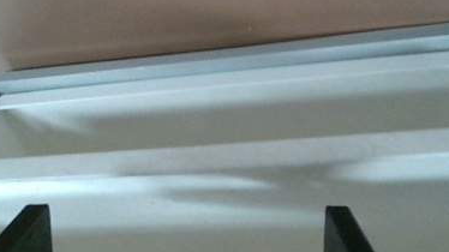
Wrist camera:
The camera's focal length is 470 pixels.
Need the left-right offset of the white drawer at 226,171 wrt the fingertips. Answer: right by 1.3 cm
